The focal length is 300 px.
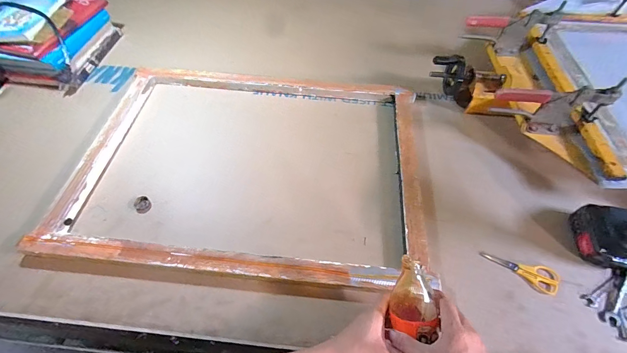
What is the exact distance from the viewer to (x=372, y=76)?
1.28m

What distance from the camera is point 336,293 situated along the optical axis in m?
0.52

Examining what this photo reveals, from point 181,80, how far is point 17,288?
1.836 ft

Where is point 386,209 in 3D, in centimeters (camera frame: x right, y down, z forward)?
(15.4, 6.8, 62.2)

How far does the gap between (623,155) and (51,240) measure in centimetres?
113.8

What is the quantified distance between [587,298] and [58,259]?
3.131 feet

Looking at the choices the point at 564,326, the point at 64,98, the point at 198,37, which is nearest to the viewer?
the point at 564,326

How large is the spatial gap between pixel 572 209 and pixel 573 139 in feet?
0.54

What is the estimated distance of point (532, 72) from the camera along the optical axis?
75.1cm

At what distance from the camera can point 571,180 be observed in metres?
0.63

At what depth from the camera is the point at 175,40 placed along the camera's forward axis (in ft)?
3.45

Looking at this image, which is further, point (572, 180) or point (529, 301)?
point (572, 180)

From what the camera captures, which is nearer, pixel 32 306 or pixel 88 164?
pixel 32 306

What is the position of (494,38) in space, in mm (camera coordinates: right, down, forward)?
(479, -365, 781)

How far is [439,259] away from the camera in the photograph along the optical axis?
1.854ft

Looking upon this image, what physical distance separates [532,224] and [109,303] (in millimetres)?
821

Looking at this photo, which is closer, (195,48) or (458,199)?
(458,199)

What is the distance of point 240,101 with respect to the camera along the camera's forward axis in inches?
31.62

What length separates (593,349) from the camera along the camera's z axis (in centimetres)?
47.6

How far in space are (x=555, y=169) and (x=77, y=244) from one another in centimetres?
98.7

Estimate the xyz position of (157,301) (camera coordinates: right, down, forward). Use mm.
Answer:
(-270, 216, 511)

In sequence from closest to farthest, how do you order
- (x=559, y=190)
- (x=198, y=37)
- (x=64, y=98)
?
(x=559, y=190), (x=64, y=98), (x=198, y=37)

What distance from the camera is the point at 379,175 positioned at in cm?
66.5
